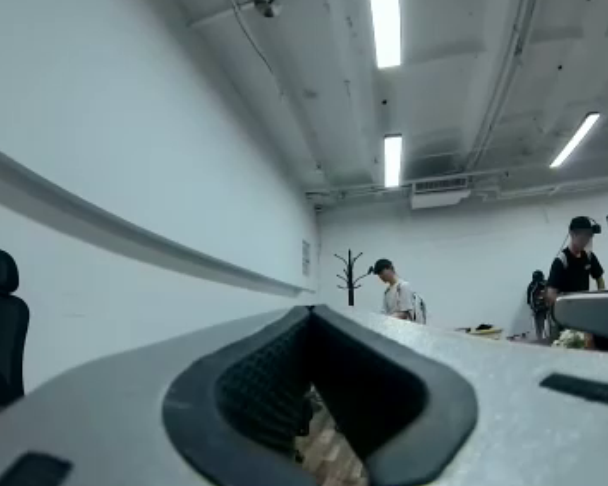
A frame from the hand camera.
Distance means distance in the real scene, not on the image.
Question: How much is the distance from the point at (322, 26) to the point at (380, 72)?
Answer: ~3.0 ft

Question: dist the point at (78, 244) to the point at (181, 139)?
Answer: ~3.1 ft

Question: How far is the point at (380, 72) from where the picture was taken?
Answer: ~7.8 ft

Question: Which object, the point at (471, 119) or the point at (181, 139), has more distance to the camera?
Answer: the point at (471, 119)

